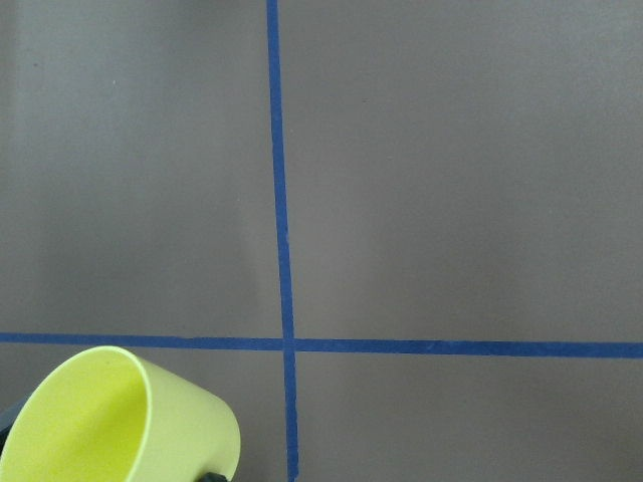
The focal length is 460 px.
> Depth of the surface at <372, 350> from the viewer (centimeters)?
About 34.4 cm
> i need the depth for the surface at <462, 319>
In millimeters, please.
About 322 mm
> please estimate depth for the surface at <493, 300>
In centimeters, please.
About 31.6 cm
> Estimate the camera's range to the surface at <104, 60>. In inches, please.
About 16.8 in
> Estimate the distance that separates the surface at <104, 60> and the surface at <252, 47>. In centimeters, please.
About 15.2 cm
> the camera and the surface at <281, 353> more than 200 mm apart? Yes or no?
Yes
